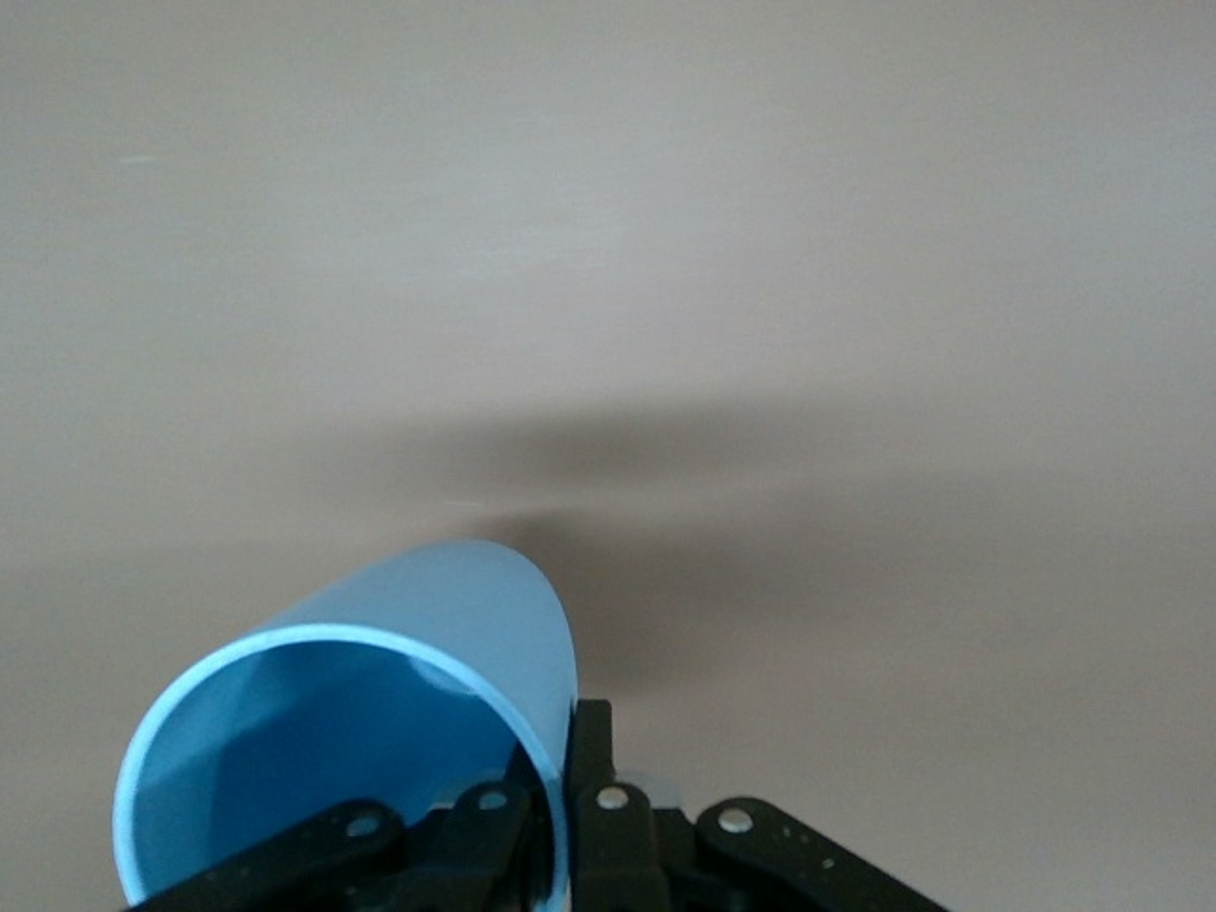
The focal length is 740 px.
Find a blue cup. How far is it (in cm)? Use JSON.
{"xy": [394, 688], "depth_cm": 21.5}
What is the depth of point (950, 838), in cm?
34.0
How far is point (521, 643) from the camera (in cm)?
15.8
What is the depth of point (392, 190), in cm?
26.9
